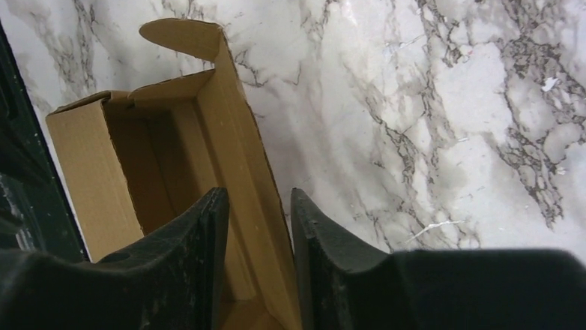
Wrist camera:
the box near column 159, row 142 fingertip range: 14.0 cm
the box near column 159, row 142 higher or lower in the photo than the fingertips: higher
